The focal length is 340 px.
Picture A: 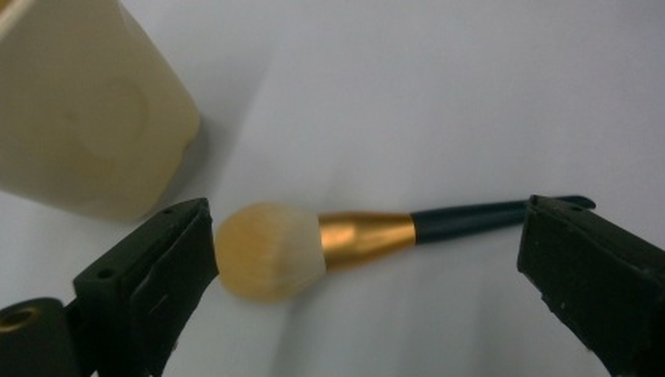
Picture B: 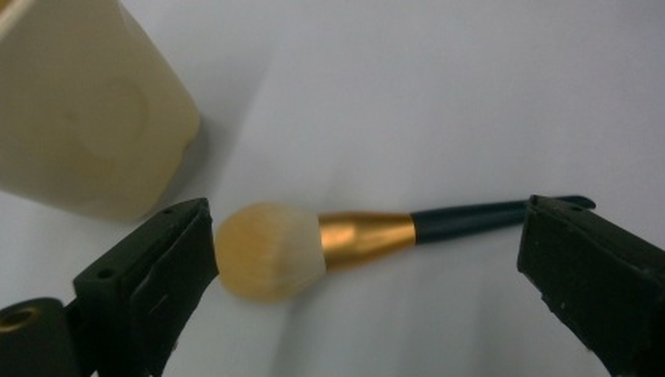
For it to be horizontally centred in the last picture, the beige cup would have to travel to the right.
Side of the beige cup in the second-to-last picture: left.
